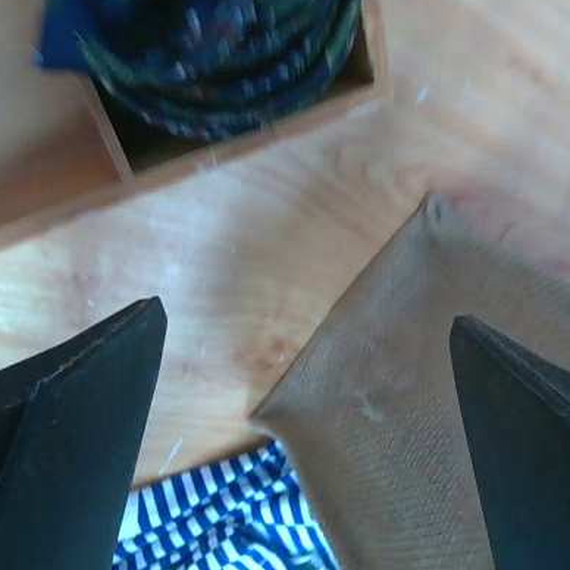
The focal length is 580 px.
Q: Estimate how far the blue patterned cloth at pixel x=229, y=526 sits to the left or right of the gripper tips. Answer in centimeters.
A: Left by 3.6 centimetres
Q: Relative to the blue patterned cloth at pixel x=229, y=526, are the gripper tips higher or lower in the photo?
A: Higher
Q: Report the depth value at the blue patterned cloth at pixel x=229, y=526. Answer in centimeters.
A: ~26.6 centimetres
